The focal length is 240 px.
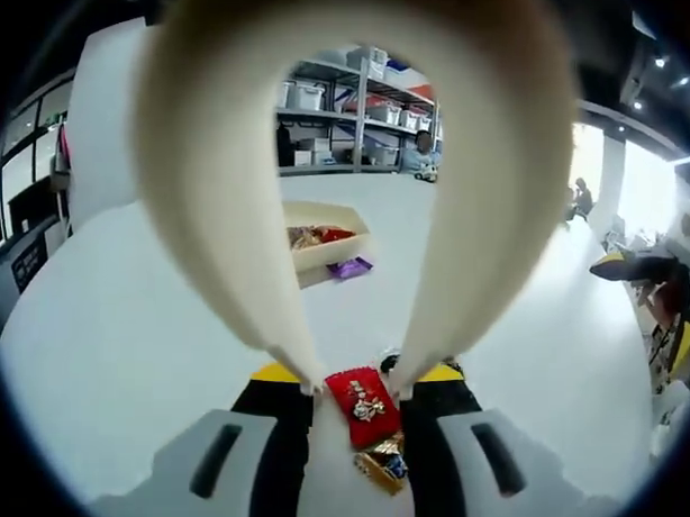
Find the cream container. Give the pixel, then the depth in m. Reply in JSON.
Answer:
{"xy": [328, 248], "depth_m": 0.231}

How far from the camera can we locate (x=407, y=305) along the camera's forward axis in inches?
7.75

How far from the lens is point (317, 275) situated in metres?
0.228

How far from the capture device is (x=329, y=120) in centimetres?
243.2

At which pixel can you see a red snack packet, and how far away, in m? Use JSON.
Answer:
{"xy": [363, 404], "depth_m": 0.102}

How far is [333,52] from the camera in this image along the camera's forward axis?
7.066 ft

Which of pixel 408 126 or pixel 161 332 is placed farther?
pixel 408 126

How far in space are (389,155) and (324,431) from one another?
10.176 feet

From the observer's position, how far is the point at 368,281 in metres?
0.229

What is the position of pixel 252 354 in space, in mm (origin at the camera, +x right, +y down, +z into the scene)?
(-61, 63, 139)

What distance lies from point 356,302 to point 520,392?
0.487ft

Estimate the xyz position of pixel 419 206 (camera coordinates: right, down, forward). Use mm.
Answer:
(182, -128, 553)

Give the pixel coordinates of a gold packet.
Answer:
(380, 465)

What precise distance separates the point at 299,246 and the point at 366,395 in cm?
15.9

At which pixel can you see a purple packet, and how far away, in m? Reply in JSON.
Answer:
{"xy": [351, 268], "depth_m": 0.235}

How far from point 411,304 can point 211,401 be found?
0.561 feet

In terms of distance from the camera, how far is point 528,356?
131mm

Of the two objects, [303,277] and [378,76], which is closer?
[303,277]

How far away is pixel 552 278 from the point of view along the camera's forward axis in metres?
0.241

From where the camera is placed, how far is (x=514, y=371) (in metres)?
0.122

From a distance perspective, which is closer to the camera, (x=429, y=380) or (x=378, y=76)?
(x=429, y=380)
